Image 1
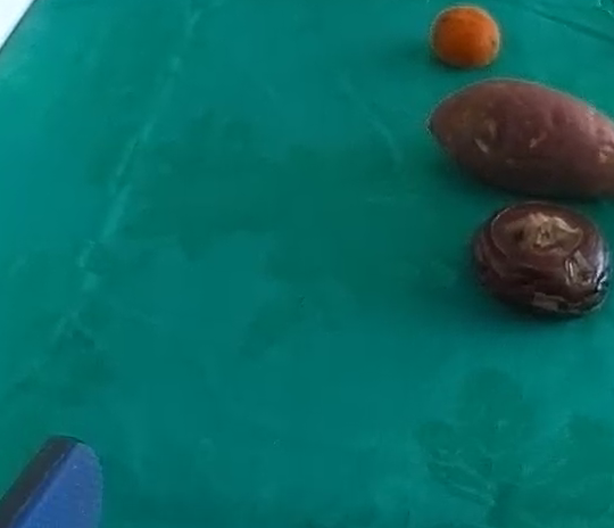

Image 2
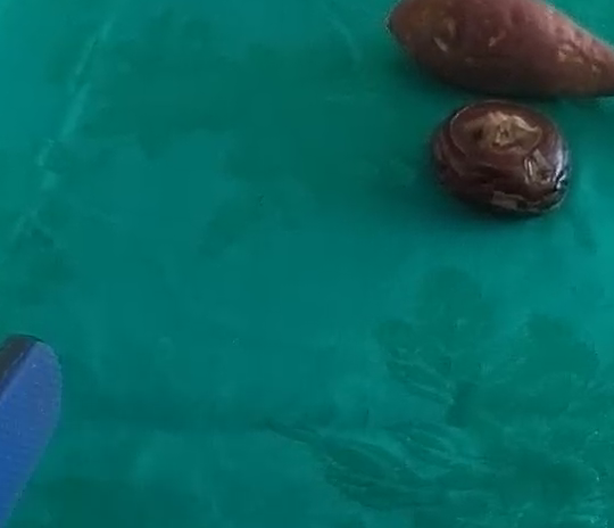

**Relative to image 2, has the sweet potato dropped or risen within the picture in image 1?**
dropped

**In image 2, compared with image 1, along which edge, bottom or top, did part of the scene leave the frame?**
top

